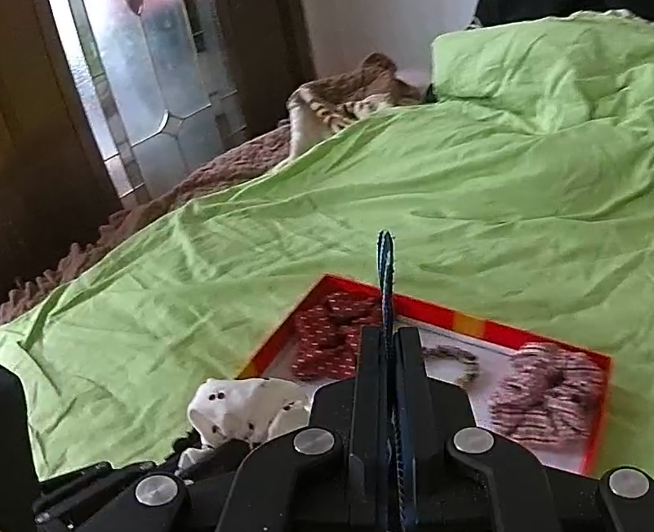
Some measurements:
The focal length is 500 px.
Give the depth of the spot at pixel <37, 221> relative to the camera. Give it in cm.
Roughly 89.2 cm from the viewpoint.
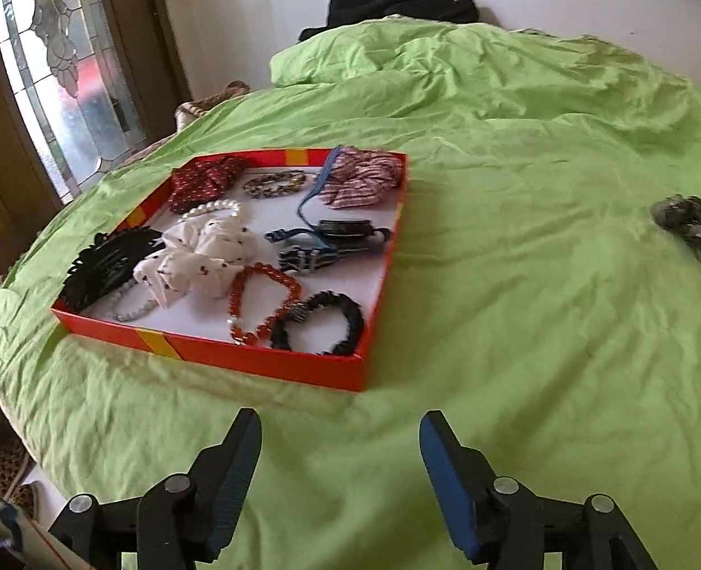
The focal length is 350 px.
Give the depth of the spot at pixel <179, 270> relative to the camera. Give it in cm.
Roughly 19.2 cm from the viewpoint.
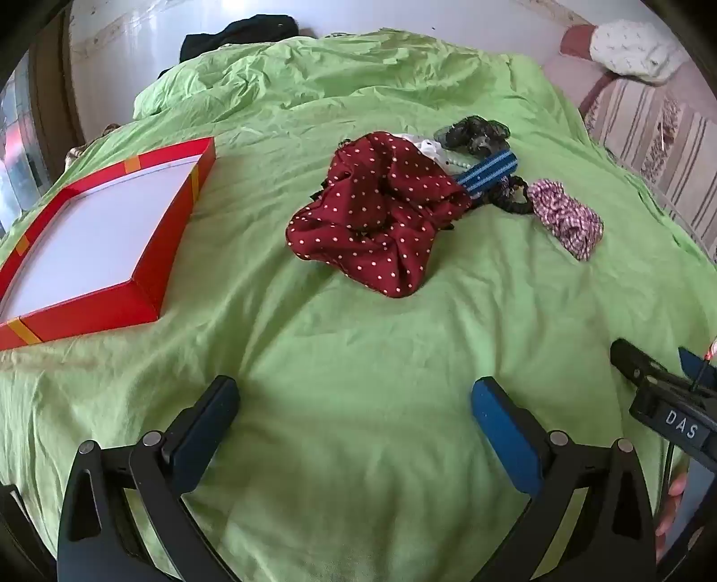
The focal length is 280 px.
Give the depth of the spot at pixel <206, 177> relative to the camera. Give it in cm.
Roughly 23.6 cm from the viewpoint.
